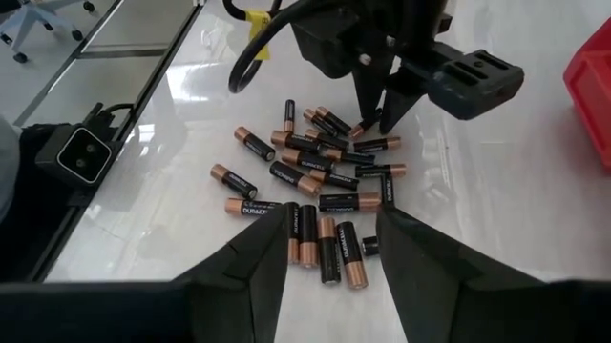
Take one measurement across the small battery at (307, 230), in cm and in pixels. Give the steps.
Actual span ~ 4.8 cm
Edge pixels: (307, 205), (309, 267)
Span in the image = sqrt((309 - 307)**2 + (267 - 205)**2) = 62 px
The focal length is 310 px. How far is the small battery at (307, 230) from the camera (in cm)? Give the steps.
Distance from the camera = focal length * actual span / span in the image = 310 * 4.8 / 62 = 24.0 cm
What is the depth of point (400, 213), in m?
0.10
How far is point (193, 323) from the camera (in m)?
0.04
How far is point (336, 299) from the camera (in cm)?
22.0
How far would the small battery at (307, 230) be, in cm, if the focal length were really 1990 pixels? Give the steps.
Distance from the camera = focal length * actual span / span in the image = 1990 * 4.8 / 62 = 154.1 cm
